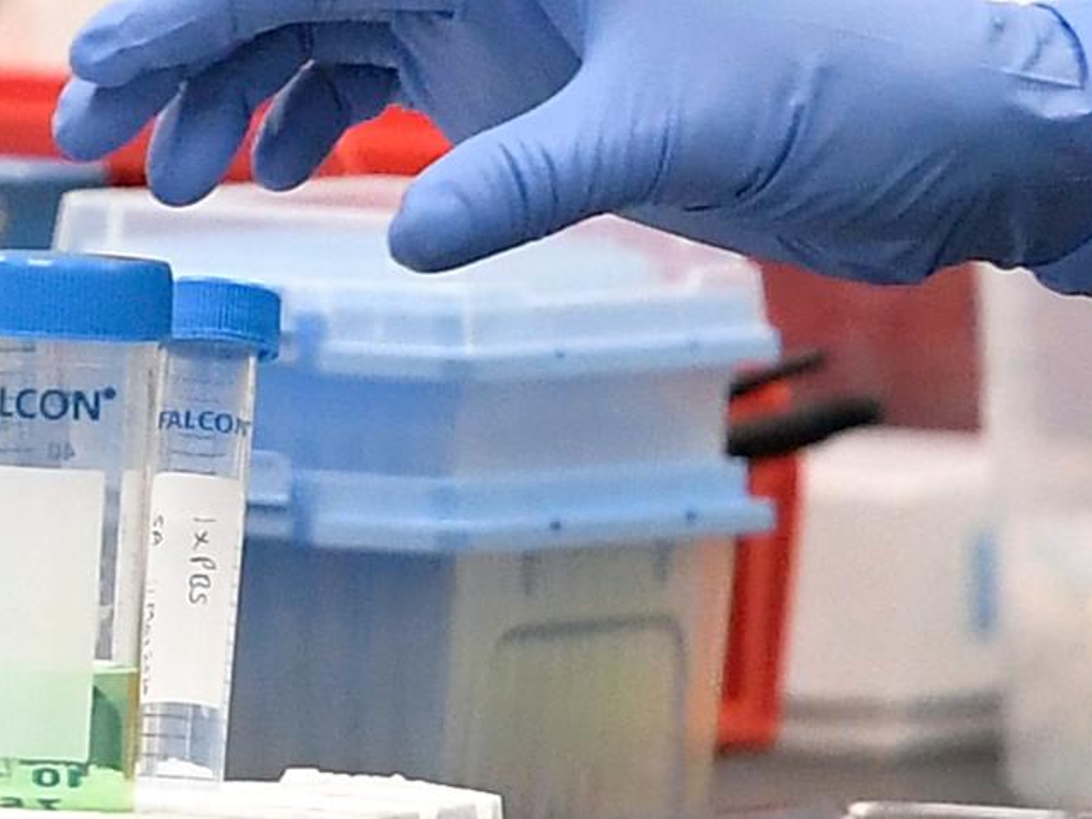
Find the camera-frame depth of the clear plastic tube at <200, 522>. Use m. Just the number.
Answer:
1.01
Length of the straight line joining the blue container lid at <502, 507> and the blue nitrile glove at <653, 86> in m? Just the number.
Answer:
0.21
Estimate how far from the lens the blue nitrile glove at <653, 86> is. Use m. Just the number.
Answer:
1.02
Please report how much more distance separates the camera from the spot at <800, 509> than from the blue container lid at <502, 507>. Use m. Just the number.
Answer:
0.30
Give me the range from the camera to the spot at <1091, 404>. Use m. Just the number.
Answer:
1.46
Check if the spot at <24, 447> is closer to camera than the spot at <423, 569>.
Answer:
yes
